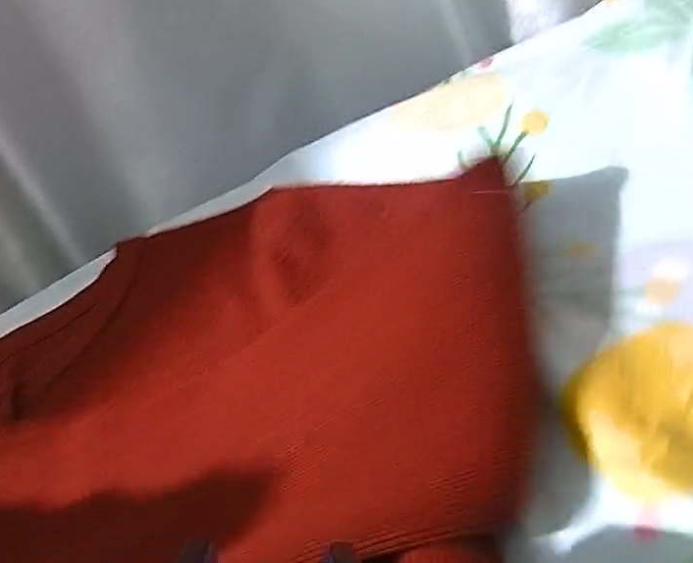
1. Which is the more faraway one, pixel x=402, y=546 or pixel x=586, y=199?
Pixel x=586, y=199
2. Tell me the distance from the camera to pixel x=432, y=463.
About 0.214 metres
3. Is pixel x=227, y=97 nearer to the camera than pixel x=537, y=89, or the other way round?
Pixel x=537, y=89
4. Relative to pixel x=647, y=7, how far back does pixel x=1, y=217 sit?
About 0.134 metres
5. For the log: distance between pixel x=647, y=7 and pixel x=586, y=199?
About 0.142 metres
